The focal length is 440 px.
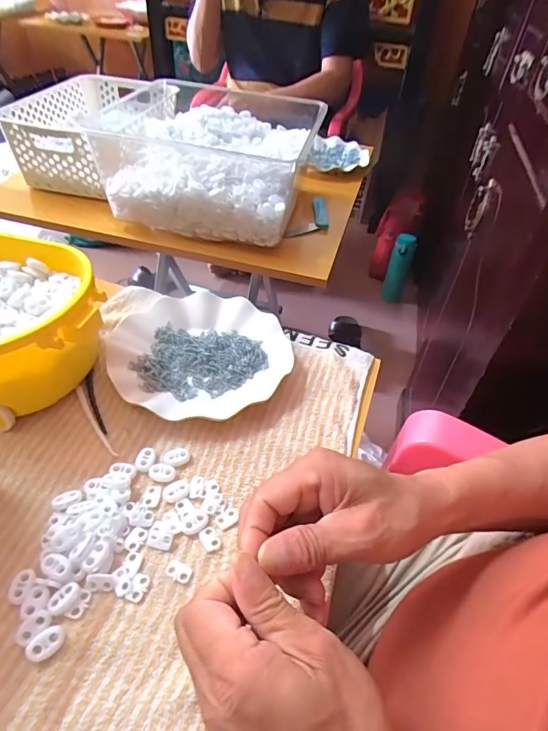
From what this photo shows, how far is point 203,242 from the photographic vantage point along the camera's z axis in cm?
65.0

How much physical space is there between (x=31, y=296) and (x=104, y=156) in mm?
364

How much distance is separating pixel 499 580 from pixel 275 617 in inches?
5.49

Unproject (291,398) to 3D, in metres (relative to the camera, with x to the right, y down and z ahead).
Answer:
(0.018, 0.033, 0.447)

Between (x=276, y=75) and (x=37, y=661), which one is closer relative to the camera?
(x=37, y=661)

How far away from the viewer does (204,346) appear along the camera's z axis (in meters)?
0.47

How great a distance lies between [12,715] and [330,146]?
1004 mm

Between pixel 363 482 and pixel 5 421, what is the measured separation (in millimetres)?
317

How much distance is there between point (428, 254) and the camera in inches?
52.60

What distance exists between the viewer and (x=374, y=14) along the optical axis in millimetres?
1251

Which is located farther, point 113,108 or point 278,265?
point 113,108

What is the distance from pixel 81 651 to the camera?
282 mm

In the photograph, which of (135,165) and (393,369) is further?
(393,369)

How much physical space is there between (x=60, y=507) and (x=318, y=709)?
0.800ft

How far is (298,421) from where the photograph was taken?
1.400ft

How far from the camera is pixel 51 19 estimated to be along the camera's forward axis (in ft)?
6.35

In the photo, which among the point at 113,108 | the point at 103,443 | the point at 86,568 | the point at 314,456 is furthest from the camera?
the point at 113,108

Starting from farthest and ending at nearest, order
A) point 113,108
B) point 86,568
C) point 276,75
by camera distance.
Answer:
point 276,75 → point 113,108 → point 86,568

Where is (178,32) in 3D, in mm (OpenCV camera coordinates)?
(-307, -1075, 1412)

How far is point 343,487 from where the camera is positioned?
254 millimetres

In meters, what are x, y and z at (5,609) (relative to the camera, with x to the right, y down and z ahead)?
(-0.181, 0.165, 0.296)

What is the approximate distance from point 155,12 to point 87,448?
1.70 m

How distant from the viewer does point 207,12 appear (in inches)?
41.94
